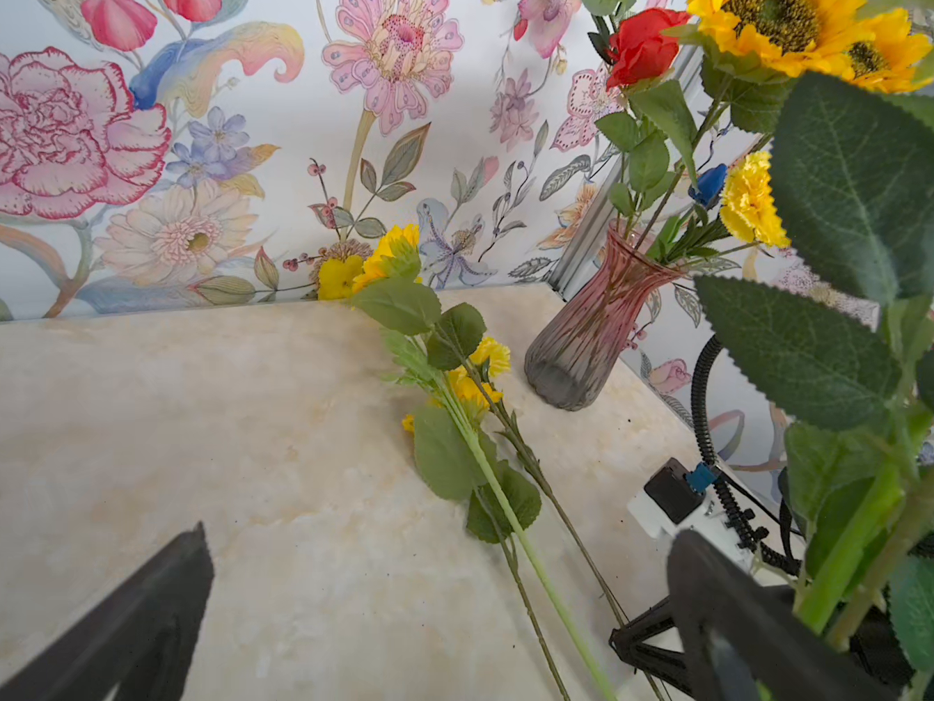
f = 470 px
To aim straight at the bloom at 26,132, how far up or down in the tool frame should the gripper travel in mm? Format: JSON Count up as positive.
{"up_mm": 31}
The gripper tips — how far from the yellow pompom flower at 750,219 in mm? Format: JSON
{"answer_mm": 362}
Is the bloom at 26,132 sitting left or right of the fingertips? Format: JSON
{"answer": "left"}
